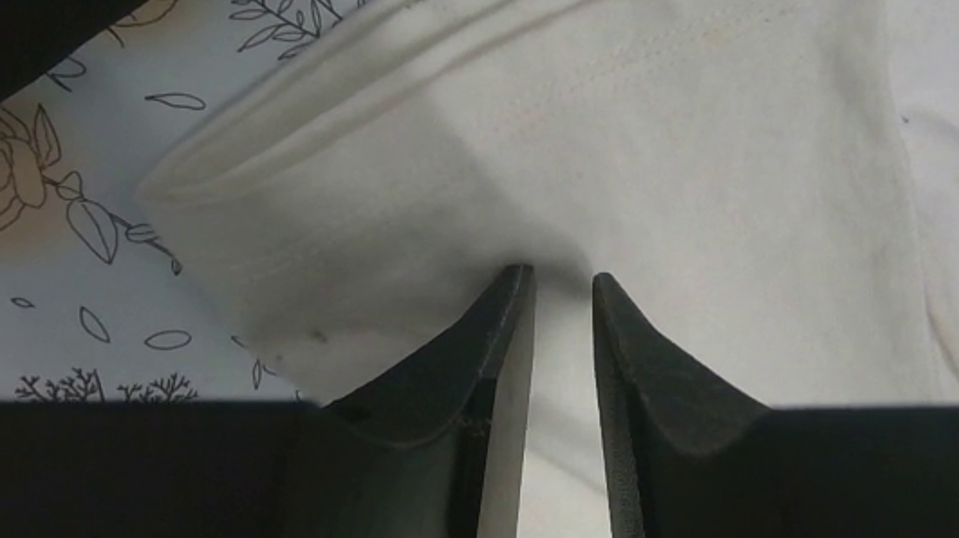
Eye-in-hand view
The straight-line distance between the gripper tips and the cloth @ (633,82) is five centimetres.
